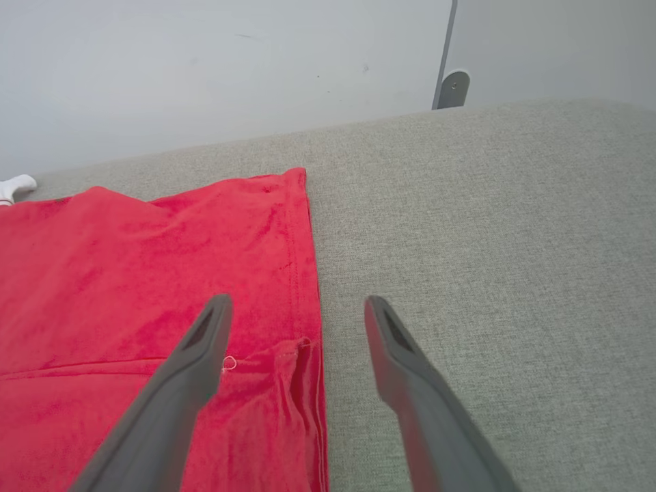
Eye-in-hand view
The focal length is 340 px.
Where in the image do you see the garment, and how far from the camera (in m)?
(96, 273), 0.224 m
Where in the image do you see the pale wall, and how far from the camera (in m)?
(129, 67), 0.416 m
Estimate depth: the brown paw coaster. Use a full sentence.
I'd need a view that shows the brown paw coaster, and this one doesn't.
